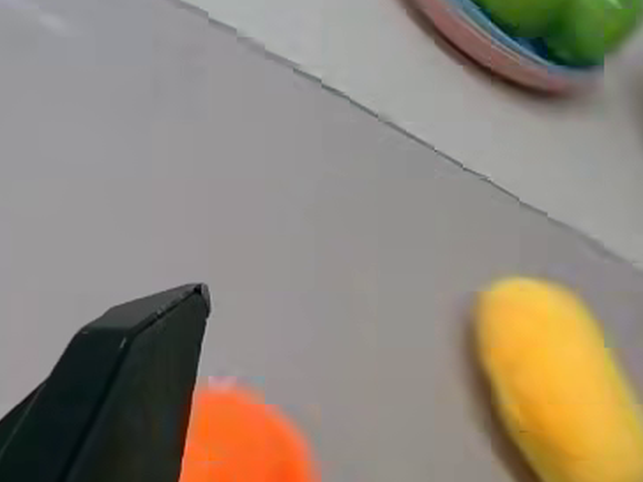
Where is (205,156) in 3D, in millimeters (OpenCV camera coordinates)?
(-50, -37, 308)

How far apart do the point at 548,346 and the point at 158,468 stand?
0.712ft

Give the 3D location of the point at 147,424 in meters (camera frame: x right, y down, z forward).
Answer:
(-0.019, 0.021, 0.078)

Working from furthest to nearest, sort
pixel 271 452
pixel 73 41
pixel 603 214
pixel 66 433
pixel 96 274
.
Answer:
pixel 603 214 → pixel 73 41 → pixel 96 274 → pixel 271 452 → pixel 66 433

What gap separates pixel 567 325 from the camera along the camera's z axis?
275mm

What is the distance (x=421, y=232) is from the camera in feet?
1.106

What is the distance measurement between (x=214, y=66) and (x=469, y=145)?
0.497 feet

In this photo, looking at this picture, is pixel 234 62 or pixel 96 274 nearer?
pixel 96 274

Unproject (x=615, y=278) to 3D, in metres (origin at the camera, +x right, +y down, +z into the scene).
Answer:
(0.168, 0.021, 0.386)

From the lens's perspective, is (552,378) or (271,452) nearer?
(271,452)

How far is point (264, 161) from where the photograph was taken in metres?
0.323

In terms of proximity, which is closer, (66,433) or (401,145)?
(66,433)

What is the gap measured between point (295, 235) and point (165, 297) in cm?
20.7

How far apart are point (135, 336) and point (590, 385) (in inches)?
8.83

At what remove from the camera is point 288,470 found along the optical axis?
0.197m

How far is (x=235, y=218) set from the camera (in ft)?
0.964

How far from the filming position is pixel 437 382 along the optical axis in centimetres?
28.3

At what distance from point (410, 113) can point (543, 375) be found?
0.186 meters

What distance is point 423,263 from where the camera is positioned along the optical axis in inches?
12.70

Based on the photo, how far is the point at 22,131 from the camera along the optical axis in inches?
10.86

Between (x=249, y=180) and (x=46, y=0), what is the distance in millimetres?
125

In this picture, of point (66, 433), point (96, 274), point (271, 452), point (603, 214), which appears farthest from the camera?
point (603, 214)

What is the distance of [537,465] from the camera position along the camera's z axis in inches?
10.25
